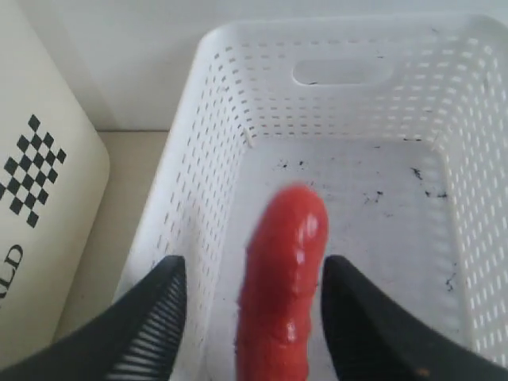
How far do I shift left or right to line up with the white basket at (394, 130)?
8.8 cm to the right or so.

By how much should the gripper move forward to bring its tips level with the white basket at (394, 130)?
Looks like 13.7 cm.

